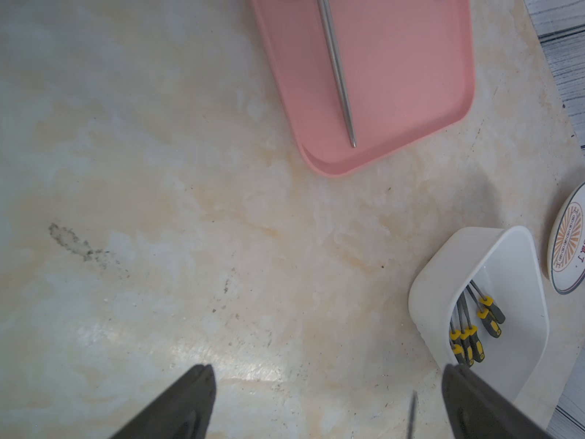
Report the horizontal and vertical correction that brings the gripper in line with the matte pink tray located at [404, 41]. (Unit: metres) Right 0.081m / up 0.131m.
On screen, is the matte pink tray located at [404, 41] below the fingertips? No.
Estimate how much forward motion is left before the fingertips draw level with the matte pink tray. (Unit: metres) 0.219m.
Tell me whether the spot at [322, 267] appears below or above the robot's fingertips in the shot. Above.
